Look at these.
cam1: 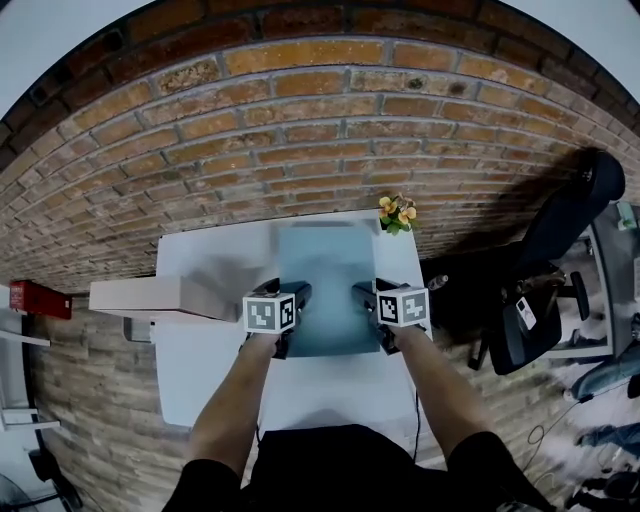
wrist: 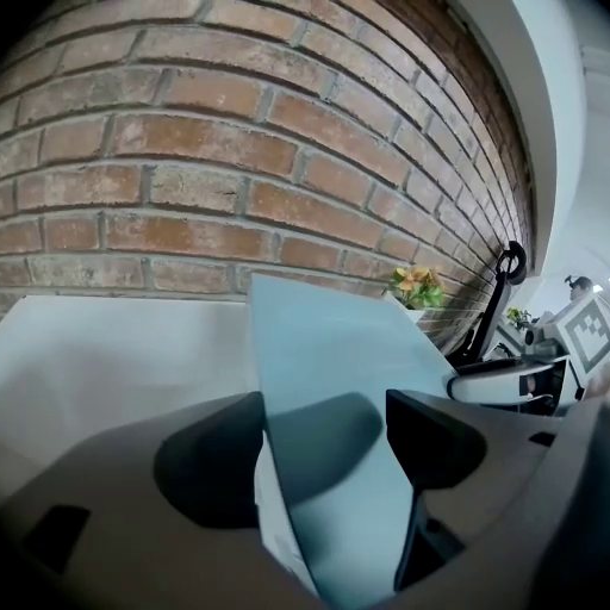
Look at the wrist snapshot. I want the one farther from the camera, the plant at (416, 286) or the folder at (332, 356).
The plant.
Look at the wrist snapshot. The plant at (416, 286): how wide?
Roughly 102 mm.
